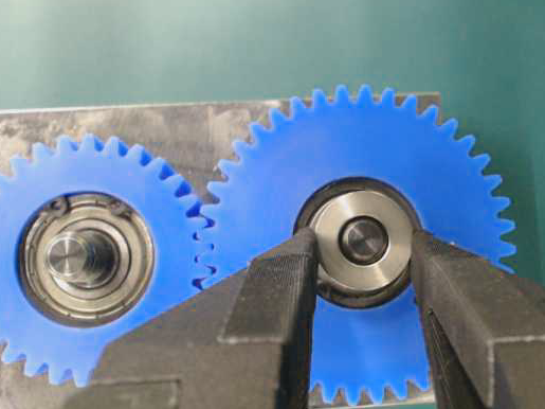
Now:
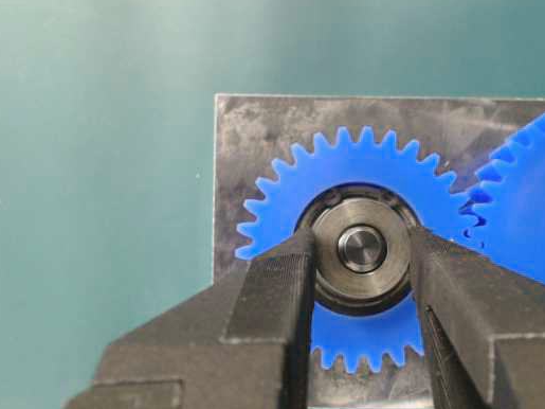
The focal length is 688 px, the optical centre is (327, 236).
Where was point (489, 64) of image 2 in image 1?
[271, 68]
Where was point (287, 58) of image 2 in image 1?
[65, 73]
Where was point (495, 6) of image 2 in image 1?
[275, 11]
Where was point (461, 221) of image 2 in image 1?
[190, 224]
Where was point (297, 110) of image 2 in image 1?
[58, 124]
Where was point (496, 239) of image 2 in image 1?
[227, 240]
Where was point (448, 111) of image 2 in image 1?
[213, 116]
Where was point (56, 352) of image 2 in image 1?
out of view
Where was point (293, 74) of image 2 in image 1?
[73, 89]
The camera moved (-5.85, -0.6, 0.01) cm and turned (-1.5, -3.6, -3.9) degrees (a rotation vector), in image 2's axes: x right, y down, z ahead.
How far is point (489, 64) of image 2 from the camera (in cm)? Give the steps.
Same point in image 1: (271, 68)
Lens distortion: small
With the camera's turn undone = (271, 68) rotated by (1.5, 3.6, 3.9) degrees = (326, 47)
Shift in x = 326 − 489 = -163 px
Pixels from centre = 326 − 327 = -1 px
Depth = (focal length × move right − pixels from centre × move ahead) / shift = (688 × (-5.85) − (-1) × 0.01) / (-163) = (-4024.8 − (-0.01)) / (-163) = -4024.79 / (-163) = 24.7 cm
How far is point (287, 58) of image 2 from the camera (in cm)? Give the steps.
Same point in image 1: (65, 73)
Lens distortion: small
With the camera's turn undone = (65, 73) rotated by (1.5, 3.6, 3.9) degrees = (124, 42)
Shift in x = 124 − 287 = -163 px
Pixels from centre = 124 − 327 = -203 px
Depth = (focal length × move right − pixels from centre × move ahead) / shift = (688 × (-5.85) − (-203) × 0.01) / (-163) = (-4024.8 − (-2.03)) / (-163) = -4022.77 / (-163) = 24.7 cm
